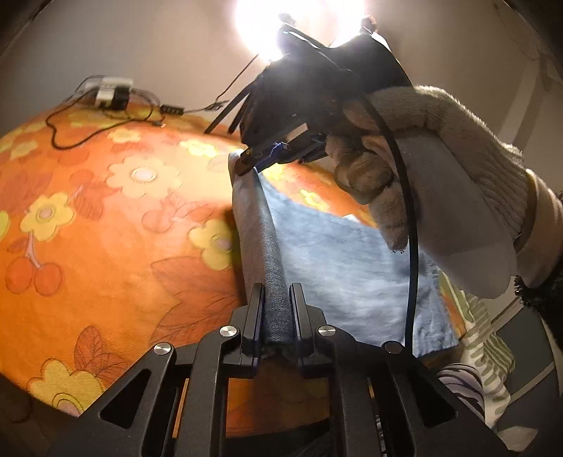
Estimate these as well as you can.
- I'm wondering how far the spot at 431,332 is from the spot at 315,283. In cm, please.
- 20.7 cm.
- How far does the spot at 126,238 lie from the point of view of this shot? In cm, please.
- 15.0 cm.
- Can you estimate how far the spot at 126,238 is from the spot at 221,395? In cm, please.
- 15.7 cm.
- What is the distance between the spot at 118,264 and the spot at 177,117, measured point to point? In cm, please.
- 42.2 cm.
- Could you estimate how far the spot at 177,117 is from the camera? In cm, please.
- 41.2 cm.
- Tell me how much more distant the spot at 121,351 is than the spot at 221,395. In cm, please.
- 4.4 cm.
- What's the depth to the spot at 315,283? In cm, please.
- 20.4 cm.
